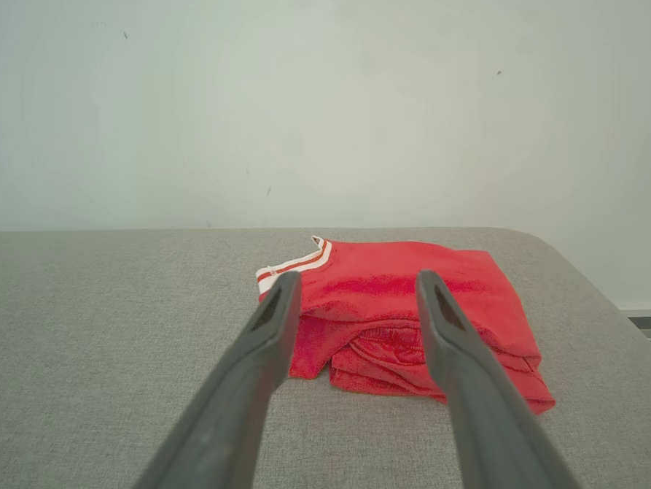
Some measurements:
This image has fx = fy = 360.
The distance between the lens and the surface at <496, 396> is 0.066m.
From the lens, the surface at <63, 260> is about 0.429m away.
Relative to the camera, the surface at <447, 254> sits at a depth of 0.307m.
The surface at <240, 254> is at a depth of 0.423m.
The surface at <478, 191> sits 0.624m from the camera.
